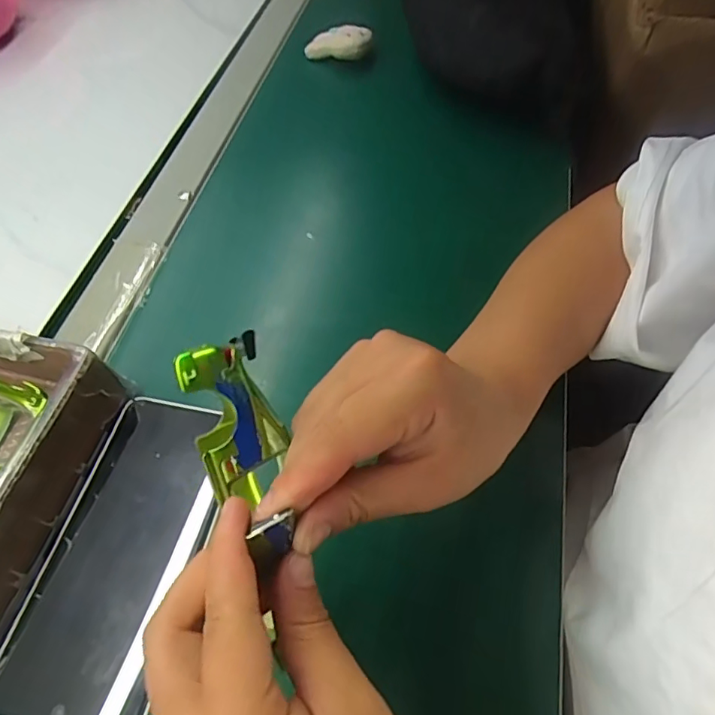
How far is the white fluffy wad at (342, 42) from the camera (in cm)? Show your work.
Edges: (305, 46), (370, 46)
Real size ~ 6.5 cm
Size in the image = 370 - 305 = 65 px
Focal length ~ 530 px
Distance from the camera = focal length * real size / size in the image = 530 * 6.5 / 65 = 53.0 cm
